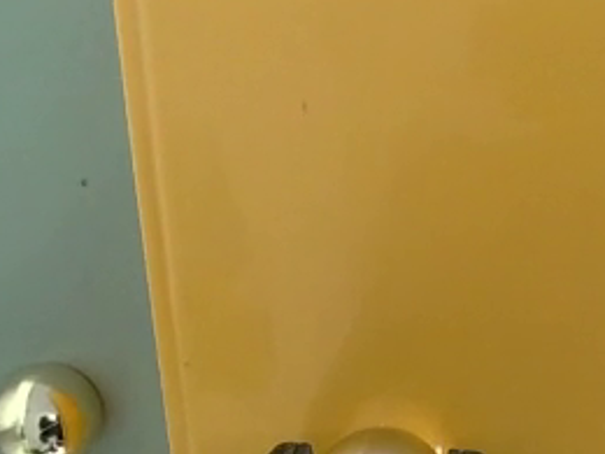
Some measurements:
Q: Find the depth of the spot at pixel (338,252). No need to be exact.
A: 14 cm
Q: Could you estimate how far the spot at pixel (413,308) is from the camera? No need to be exact.
A: 14 cm
Q: Straight-line distance, the spot at pixel (571,259) to the spot at pixel (338,252)? No need to be exact.
A: 4 cm
Q: How far off is the spot at pixel (212,385) from whoever took this picture? No need to be exact.
A: 15 cm
Q: What distance is the spot at pixel (401,17) from the camera at? No need to be exact.
A: 13 cm
